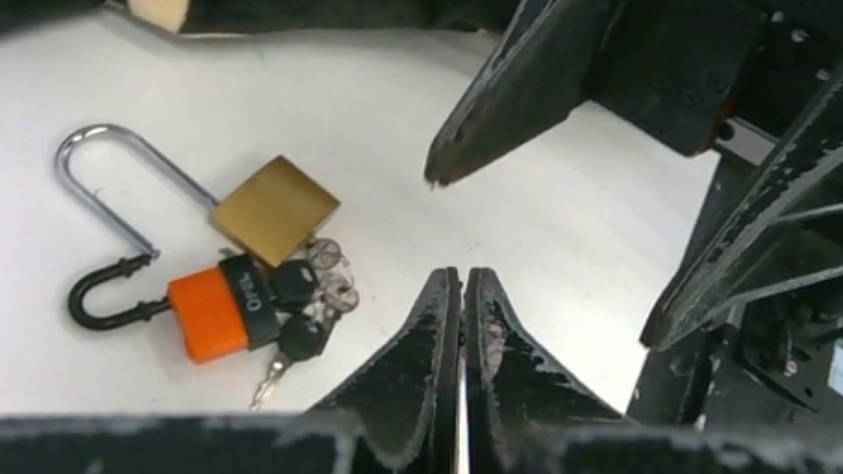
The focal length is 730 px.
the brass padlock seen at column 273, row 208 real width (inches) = 1.9
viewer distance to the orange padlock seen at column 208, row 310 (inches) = 13.3
